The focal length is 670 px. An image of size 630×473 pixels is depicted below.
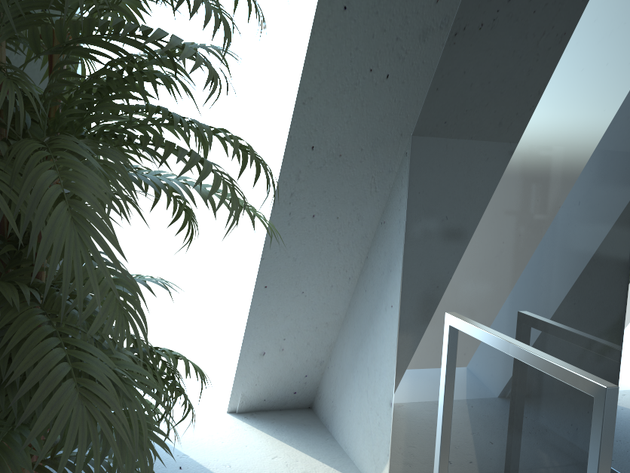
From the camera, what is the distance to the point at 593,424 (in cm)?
124

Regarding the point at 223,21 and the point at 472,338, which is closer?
the point at 223,21

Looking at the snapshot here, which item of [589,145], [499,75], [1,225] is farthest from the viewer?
[499,75]

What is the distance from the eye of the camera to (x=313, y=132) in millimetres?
2266

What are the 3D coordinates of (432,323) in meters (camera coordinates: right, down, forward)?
(0.38, 0.28, 2.16)

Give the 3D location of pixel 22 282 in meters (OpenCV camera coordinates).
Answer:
(-0.51, 0.08, 1.17)

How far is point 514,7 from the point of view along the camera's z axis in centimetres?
175

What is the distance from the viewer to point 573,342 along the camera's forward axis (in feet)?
4.89

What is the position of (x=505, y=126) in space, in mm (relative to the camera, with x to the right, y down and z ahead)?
(508, -294, 1778)

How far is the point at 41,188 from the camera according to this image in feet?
2.77

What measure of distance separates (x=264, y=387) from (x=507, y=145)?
6.32ft

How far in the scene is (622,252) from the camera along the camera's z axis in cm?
135

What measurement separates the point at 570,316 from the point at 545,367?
0.60 feet

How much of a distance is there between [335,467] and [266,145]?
1353 millimetres

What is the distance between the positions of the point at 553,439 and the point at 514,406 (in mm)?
166

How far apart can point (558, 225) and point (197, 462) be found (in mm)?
1867

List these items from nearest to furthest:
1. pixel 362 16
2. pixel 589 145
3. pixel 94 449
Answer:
pixel 94 449, pixel 589 145, pixel 362 16

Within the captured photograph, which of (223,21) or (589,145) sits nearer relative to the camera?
(223,21)

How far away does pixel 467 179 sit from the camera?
77.3 inches

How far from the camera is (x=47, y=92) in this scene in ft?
3.83

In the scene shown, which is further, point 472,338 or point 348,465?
point 348,465

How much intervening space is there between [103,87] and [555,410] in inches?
47.4

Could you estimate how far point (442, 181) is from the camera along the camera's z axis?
2114 mm
